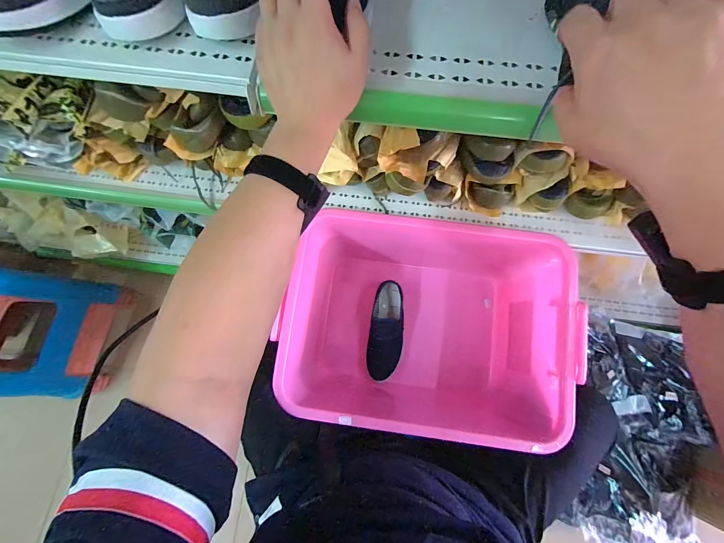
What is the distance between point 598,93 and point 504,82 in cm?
13.9

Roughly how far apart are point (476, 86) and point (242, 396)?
369 millimetres

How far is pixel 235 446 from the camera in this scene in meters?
0.236

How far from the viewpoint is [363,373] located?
831mm

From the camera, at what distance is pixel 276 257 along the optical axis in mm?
270

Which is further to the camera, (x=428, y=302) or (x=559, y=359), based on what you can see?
(x=428, y=302)

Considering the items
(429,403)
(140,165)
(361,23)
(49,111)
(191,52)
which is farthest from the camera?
(429,403)

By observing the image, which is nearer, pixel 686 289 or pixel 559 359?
pixel 686 289

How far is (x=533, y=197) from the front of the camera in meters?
0.581

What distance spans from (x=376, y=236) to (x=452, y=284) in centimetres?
27.8

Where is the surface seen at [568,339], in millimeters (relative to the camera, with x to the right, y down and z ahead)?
(384, 125, 573)

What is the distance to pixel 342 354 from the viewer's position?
0.848 meters

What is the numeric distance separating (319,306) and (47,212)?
910mm

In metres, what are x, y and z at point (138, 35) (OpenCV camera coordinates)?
(-0.236, -0.249, 0.327)

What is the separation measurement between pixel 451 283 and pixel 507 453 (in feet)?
1.502

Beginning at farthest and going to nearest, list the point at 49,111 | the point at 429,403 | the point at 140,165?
the point at 429,403 > the point at 140,165 > the point at 49,111

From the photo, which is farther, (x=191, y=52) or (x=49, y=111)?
(x=49, y=111)

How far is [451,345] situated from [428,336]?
7.0cm

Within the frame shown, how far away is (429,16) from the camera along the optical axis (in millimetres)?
342

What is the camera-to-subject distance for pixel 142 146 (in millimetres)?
593

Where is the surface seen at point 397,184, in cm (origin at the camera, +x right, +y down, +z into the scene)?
(6.3, -15.4, 54.5)

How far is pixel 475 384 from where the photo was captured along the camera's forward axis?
2.745 feet

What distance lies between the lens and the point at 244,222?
265 mm
